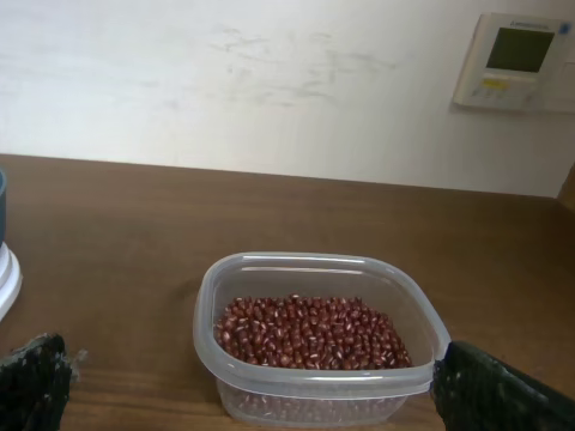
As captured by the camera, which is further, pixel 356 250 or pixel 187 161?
pixel 187 161

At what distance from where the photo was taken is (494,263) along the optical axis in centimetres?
48.6

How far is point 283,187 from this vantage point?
0.59 metres

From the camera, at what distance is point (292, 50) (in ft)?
1.78

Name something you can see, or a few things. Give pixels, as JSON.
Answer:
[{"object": "clear container", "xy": [318, 383]}]

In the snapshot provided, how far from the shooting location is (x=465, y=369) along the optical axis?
0.09 metres

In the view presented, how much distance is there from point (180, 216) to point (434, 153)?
1.372ft

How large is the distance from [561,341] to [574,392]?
61 mm

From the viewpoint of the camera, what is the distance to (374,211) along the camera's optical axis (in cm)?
56.6

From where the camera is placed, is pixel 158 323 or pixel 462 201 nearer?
pixel 158 323

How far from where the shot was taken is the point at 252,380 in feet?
0.69

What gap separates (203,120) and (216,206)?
5.85 inches

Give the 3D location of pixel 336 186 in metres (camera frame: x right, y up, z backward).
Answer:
(0.075, 0.046, -0.625)

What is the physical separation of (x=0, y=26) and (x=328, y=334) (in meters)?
0.57

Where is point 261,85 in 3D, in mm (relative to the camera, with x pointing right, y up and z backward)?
(-38, 188, -562)

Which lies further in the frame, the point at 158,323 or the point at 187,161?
the point at 187,161

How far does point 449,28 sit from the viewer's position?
0.55 m

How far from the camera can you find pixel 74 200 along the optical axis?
18.68 inches
